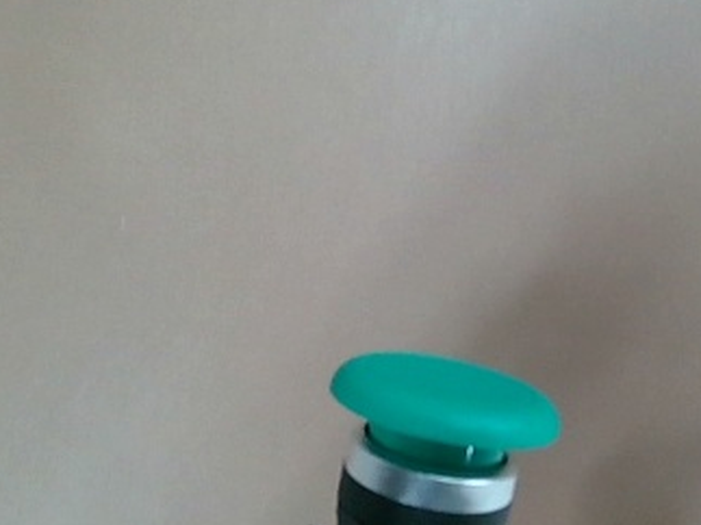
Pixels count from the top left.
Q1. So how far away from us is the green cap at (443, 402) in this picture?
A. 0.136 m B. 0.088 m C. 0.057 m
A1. A

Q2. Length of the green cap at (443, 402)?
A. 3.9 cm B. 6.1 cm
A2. A

